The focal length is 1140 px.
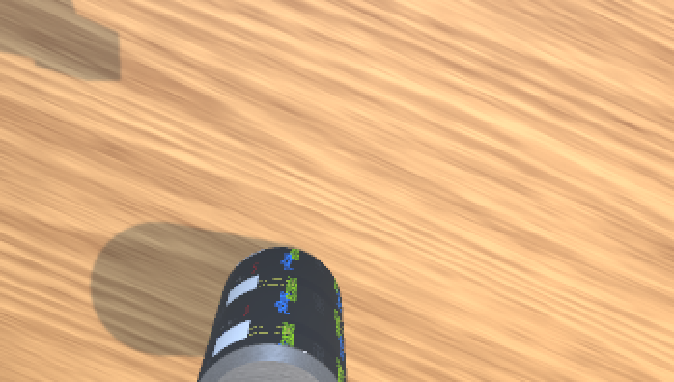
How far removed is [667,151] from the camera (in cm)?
49.0

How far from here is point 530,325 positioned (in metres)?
0.505

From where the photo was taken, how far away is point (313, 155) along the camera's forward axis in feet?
1.601

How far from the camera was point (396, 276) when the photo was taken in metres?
0.500

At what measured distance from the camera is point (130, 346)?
19.86 inches

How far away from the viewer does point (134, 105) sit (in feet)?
1.583

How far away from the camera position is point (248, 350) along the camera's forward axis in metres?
0.368

